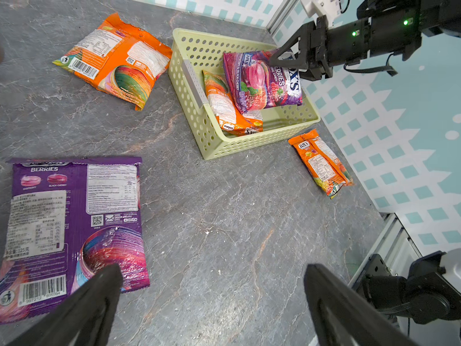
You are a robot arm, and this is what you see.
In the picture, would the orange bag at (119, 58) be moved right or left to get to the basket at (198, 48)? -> right
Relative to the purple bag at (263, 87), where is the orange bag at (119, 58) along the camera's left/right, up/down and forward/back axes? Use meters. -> 0.251 left; 0.019 up; 0.065 back
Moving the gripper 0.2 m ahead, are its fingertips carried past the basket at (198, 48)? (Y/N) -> N.
